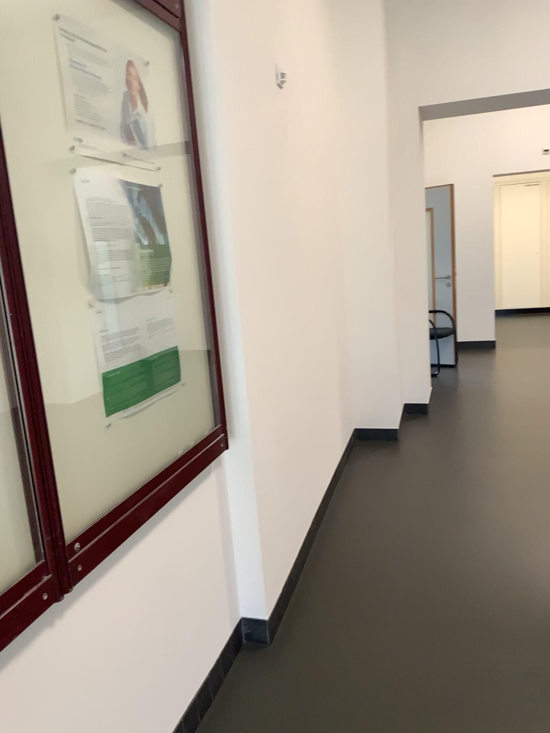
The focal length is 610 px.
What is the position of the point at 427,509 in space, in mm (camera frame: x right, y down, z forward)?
(816, 787, 3307)

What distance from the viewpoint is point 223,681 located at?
210 cm

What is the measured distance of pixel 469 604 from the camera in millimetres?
2432

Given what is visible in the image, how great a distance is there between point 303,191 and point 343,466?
1779 mm

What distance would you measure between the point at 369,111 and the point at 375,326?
1.46 m

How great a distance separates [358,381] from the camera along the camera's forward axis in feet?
14.4

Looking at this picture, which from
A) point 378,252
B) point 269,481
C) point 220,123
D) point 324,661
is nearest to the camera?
point 220,123

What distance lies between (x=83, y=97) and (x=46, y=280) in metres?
0.46

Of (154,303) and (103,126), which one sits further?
(154,303)

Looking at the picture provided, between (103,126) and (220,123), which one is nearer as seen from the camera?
(103,126)

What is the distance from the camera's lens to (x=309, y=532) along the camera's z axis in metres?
3.06

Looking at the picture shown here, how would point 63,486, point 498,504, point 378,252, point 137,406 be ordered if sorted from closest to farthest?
point 63,486
point 137,406
point 498,504
point 378,252

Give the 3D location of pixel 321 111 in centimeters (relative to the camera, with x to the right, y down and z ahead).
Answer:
(27, -151, 365)

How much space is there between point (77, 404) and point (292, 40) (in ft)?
7.85

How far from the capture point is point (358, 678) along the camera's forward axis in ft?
6.79

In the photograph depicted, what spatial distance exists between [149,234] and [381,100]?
309 centimetres

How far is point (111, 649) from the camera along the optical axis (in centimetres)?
151

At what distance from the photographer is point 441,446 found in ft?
14.1

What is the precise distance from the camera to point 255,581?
2270mm

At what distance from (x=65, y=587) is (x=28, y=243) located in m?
0.71

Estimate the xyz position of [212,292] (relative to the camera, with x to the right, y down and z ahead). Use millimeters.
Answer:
(-216, -244, 2061)

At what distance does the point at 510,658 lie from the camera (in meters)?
2.11

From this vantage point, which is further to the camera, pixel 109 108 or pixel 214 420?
pixel 214 420
